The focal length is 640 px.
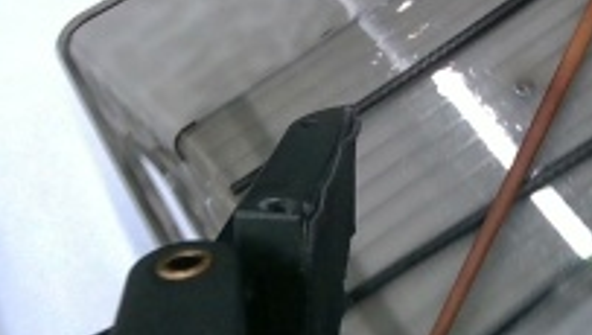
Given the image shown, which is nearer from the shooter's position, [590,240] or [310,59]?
[590,240]

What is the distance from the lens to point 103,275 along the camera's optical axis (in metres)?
0.263

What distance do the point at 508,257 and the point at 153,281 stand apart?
0.570ft

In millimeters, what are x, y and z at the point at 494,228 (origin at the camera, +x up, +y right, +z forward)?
(-22, 70, 219)

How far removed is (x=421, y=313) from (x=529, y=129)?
3.07 inches

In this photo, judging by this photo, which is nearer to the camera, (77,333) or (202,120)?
(77,333)

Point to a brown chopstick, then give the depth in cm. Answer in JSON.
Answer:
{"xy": [549, 109], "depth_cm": 22.6}

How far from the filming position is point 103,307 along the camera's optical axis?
0.258m

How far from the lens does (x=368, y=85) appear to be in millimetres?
261

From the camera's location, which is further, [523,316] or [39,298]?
[39,298]

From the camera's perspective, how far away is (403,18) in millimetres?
271

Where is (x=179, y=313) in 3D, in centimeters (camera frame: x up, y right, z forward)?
(-1.4, -1.1, 6.6)

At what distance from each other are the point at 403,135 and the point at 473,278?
0.207 feet

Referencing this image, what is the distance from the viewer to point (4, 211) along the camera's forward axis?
288mm

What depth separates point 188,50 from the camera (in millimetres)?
247

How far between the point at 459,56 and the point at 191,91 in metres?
0.109

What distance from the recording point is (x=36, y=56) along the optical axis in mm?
321

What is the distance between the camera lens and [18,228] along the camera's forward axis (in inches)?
11.13
